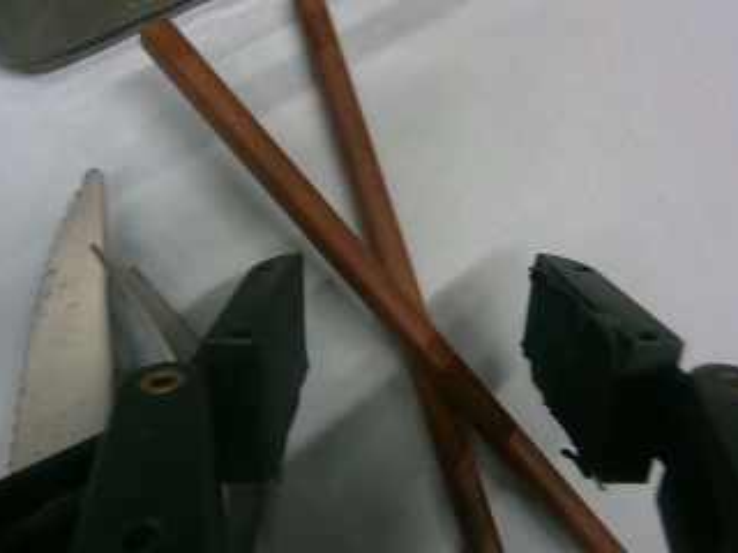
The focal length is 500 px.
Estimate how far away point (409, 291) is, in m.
0.111
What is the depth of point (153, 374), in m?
0.067
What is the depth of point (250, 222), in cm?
11.4
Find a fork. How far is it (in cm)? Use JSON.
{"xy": [144, 309], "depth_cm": 10.2}
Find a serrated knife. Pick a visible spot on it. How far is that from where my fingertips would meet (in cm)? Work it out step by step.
Where the fingertips would meet: at (414, 310), depth ≈ 11.4 cm
Serrated knife: at (68, 335), depth ≈ 9.5 cm
Forward = object depth − fingertip depth = 9.5 − 11.4 = -1.9 cm
Right of the fingertips ≈ -6.7 cm
Down from the fingertips ≈ 0.4 cm
Distance = √(forward² + right² + down²) = √((-1.9)² + (-6.7)² + 0.4²) = 7.0 cm
